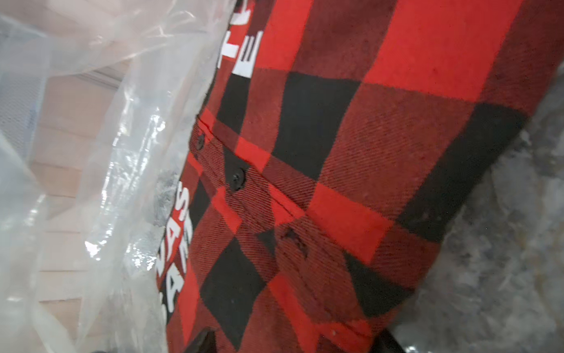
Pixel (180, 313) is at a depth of 19cm.
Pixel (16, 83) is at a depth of 50cm.
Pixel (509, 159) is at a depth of 9cm.
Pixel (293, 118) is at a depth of 13cm.
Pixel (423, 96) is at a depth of 8cm.
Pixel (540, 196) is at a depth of 9cm.
